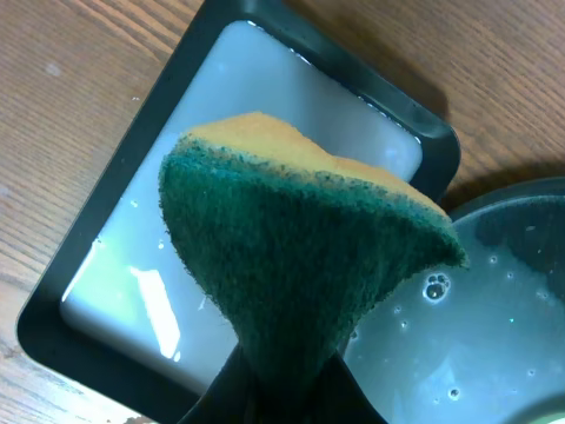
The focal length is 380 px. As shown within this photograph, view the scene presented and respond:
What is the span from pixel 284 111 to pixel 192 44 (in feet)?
0.24

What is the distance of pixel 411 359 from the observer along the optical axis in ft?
1.00

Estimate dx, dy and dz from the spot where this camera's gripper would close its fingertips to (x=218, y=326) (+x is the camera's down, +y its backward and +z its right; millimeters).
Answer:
(54, -196, -48)

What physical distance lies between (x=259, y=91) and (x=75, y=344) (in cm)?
22.3

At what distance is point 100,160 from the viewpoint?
0.27 meters

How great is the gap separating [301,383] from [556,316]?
0.33m

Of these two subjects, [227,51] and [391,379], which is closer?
[227,51]

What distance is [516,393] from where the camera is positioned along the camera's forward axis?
319 millimetres

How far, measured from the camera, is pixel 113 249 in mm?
274

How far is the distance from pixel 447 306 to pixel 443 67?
18.2cm

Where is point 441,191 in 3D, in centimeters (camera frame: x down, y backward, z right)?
(-1.3, -24.8, 10.4)

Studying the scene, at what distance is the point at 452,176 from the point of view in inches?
9.66

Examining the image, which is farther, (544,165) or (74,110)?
(544,165)

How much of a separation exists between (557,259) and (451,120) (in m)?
0.14

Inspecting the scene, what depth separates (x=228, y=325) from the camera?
0.958 feet

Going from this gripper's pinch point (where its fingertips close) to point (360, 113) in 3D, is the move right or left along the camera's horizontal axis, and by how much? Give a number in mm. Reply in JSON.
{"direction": "right", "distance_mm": 56}

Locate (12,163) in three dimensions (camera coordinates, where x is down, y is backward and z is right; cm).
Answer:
(-3.4, -26.2, -18.7)

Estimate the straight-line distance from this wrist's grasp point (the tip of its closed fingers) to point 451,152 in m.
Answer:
0.20

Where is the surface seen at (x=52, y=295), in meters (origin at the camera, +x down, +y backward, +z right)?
(0.057, -0.259, -0.157)

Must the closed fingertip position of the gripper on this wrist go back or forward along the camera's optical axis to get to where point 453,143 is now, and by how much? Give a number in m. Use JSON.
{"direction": "forward", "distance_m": 0.148}

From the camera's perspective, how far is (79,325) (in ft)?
0.92

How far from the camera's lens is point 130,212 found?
27.1 centimetres

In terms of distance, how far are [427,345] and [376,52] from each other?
229 mm

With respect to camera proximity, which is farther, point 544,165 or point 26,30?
point 544,165

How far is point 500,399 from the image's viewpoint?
31.8cm
